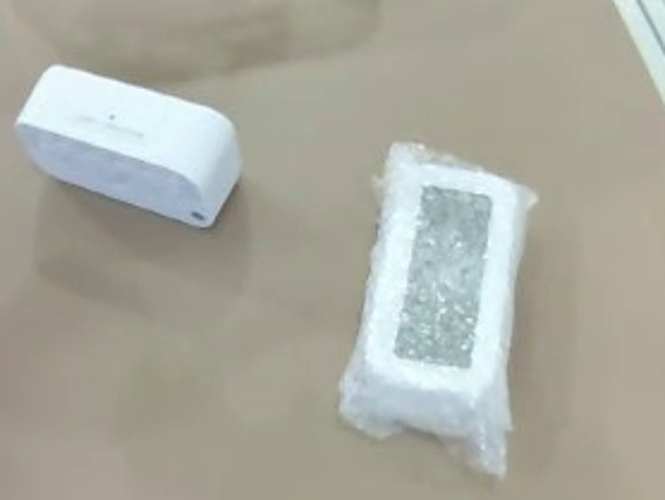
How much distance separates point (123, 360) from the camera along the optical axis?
1.667 feet

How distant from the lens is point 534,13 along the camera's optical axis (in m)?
0.634

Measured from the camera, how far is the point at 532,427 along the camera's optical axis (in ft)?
1.591

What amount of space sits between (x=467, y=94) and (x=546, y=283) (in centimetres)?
15.0

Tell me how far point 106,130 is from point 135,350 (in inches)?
5.25

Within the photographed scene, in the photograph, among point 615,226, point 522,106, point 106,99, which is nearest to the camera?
point 106,99

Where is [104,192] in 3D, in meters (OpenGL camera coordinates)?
(-0.149, 0.039, -0.556)

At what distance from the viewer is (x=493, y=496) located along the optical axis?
46.7cm

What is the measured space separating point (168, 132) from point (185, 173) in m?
0.029

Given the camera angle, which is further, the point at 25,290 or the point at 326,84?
the point at 326,84

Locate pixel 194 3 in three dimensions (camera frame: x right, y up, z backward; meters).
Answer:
(-0.102, 0.190, -0.644)

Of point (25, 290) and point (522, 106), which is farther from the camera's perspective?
point (522, 106)

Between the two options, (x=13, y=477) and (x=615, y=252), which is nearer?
(x=13, y=477)

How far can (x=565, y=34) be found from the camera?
62.4cm

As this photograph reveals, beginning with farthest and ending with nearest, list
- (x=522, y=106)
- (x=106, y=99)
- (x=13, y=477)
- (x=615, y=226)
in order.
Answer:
(x=522, y=106), (x=615, y=226), (x=106, y=99), (x=13, y=477)

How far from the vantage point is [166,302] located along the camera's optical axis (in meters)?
0.525

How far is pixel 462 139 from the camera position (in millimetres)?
579

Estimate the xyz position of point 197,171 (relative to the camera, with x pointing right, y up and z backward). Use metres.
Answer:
(-0.077, 0.046, -0.493)

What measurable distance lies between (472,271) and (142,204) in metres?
0.218

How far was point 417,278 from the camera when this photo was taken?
1.537 feet

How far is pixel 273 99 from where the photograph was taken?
59.7cm

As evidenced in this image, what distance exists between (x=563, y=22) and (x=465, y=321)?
0.293 m

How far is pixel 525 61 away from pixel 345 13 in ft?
0.448
